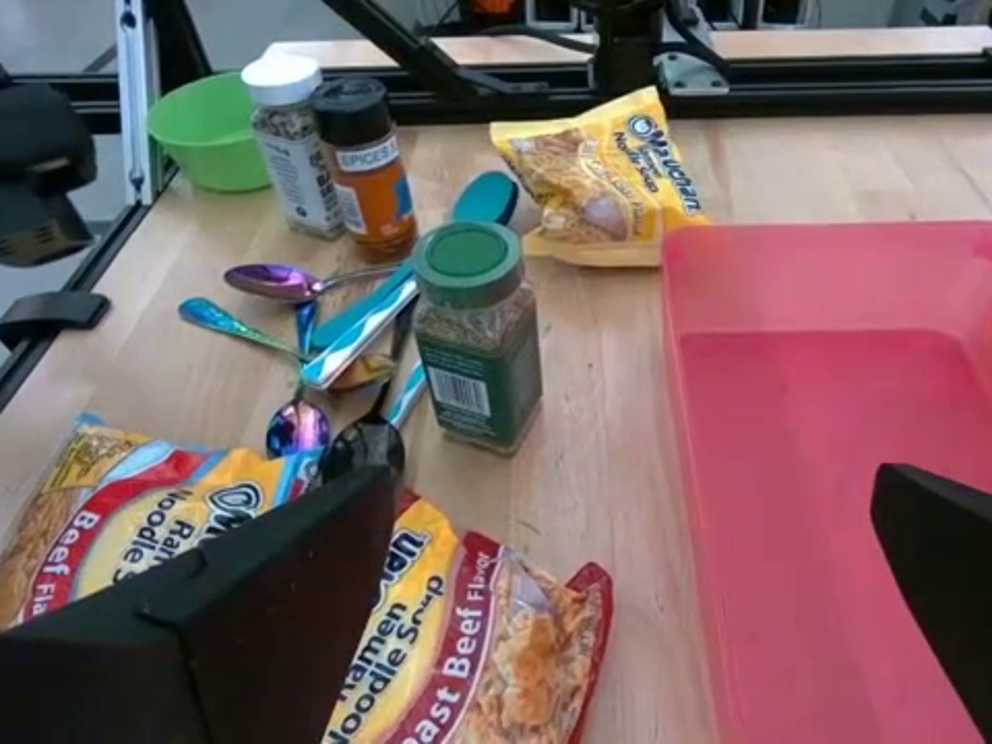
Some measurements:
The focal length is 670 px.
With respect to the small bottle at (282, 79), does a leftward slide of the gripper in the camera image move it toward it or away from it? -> toward it
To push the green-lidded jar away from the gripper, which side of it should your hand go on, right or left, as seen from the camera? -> right
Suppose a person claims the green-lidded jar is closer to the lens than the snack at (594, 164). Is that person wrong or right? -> right
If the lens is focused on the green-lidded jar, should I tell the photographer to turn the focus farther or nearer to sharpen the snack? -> farther
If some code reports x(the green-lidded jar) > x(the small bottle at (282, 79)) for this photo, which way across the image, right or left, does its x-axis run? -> right
